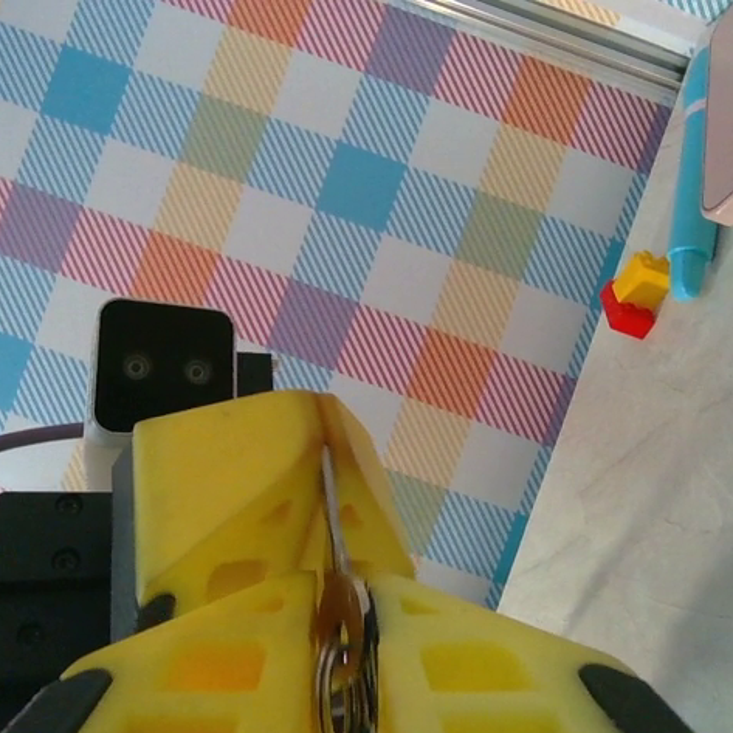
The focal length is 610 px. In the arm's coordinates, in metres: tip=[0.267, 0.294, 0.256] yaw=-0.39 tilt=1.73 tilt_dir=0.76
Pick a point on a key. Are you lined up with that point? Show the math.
Key: at (330, 512)
Going straight down, the gripper lands at: (341, 603)
Gap right in the image ≈ 0.011 m
Gap up in the image ≈ 0.004 m
Image right, in the arm's axes = (cos(yaw), sin(yaw)) = (cos(-0.39), sin(-0.39)) = (0.925, -0.380)
Image up, in the arm's axes = (-sin(yaw), cos(yaw)) = (0.380, 0.925)
Move = gap right · image right + gap up · image up = 0.011 · (0.925, -0.380) + 0.004 · (0.380, 0.925) = (0.012, 0.000) m
Goal = tip + move = (0.267, 0.294) + (0.012, 0.000) = (0.279, 0.294) m
Length of the move = √(0.012² + 0.000²) = 0.012 m
Lined up (within 0.02 m)? 0.012 < 0.02, so yes
